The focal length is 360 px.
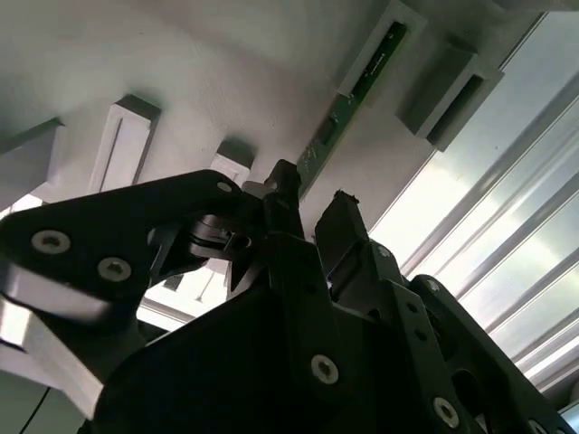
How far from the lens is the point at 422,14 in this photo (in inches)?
5.56

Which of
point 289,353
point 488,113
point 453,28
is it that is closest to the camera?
point 289,353

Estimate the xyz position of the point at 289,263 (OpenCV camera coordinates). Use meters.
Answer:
(0.000, 0.012, 0.090)

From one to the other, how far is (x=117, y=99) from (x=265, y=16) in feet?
0.246

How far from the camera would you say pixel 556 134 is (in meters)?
0.170

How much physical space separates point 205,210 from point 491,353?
3.49 inches

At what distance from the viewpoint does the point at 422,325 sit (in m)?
0.088

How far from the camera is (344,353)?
72mm

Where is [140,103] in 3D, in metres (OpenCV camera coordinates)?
(-0.065, -0.049, 0.157)

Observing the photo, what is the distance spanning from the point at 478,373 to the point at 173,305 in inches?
7.50

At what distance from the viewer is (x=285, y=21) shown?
0.469 feet

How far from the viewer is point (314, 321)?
7.5 cm

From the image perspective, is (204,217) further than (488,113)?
No

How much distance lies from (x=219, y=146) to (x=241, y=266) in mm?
79

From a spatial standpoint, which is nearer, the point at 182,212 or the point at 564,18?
the point at 182,212

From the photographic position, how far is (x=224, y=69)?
0.500ft

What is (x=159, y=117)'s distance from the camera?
0.163m

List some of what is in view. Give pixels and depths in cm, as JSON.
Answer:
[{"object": "stick", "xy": [348, 99], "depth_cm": 14.5}]
